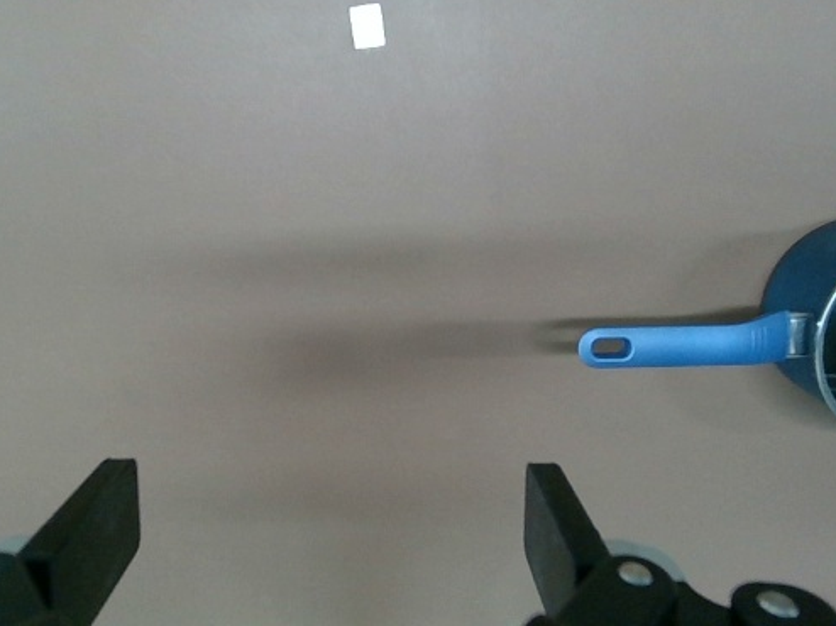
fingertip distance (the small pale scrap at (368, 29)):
414 mm
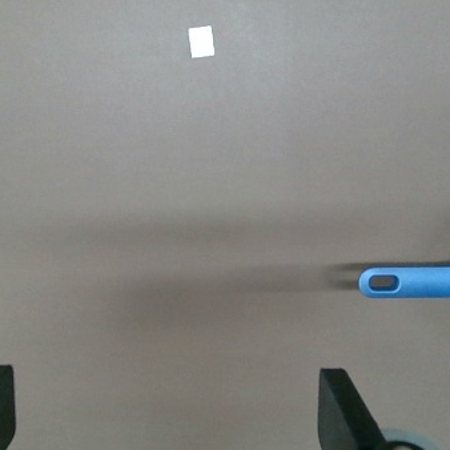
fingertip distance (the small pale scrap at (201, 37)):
436 mm
